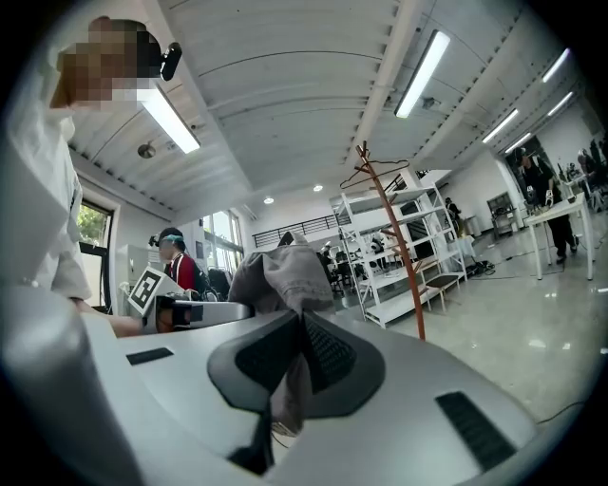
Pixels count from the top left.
[request] What's the distance from my viewpoint to the spot at pixel (313,108) in feet? Roughly is fine.
[reply] 5 feet
[request] Seen from the camera, which is farther off, the spot at pixel (426,213) or the spot at pixel (411,177)?
[reply] the spot at pixel (411,177)
[request] How far away from the viewer does the spot at pixel (435,252) sit in feet? Roughly is fine.
[reply] 8 feet
[request] From the camera's point of view, which is nearer: the spot at pixel (408,141) or the spot at pixel (196,260)?
[reply] the spot at pixel (408,141)
[request] what depth is the spot at pixel (341,178) at
(in feet) Roughly is fine.
[reply] 9 feet
[request] Distance between the spot at pixel (313,108) and the spot at pixel (411,177) please
(in feet) Roughly is fine.
[reply] 9 feet
